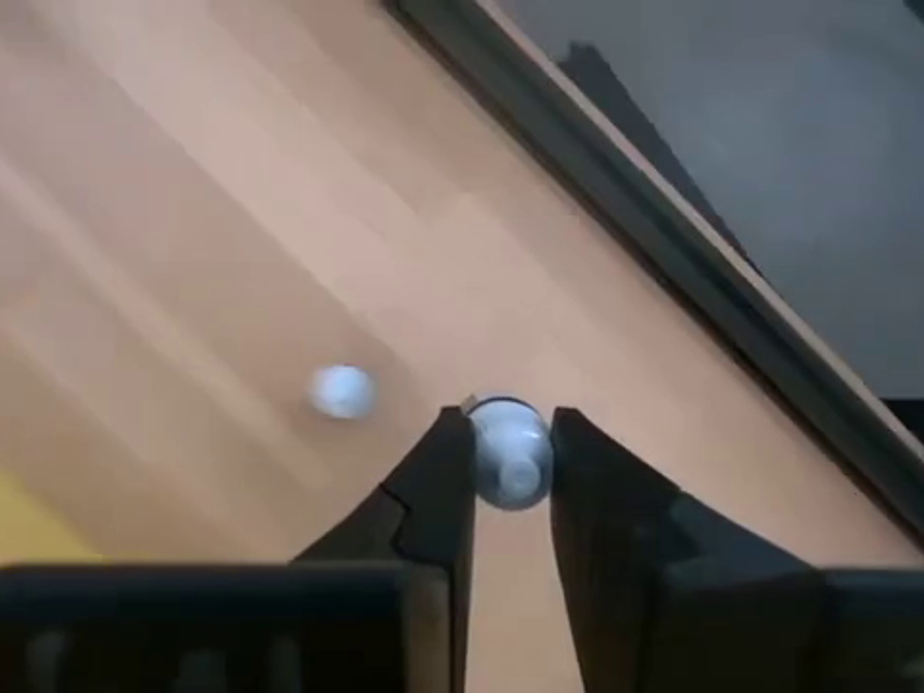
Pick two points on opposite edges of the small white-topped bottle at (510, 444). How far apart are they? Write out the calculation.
Actual span ≈ 1.9 cm
Edge pixels: (504, 397), (519, 508)
Span in pixels = √((519 - 504)² + (508 - 397)²) = 112 px
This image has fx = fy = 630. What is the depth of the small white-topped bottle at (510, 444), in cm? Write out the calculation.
Depth = focal length × actual span / span in pixels = 630 × 1.9 / 112 = 10.7 cm
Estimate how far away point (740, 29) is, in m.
0.975
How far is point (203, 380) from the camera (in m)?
0.229
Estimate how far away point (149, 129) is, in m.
0.231
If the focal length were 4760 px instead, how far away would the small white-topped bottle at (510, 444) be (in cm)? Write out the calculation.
Depth = focal length × actual span / span in pixels = 4760 × 1.9 / 112 = 80.8 cm
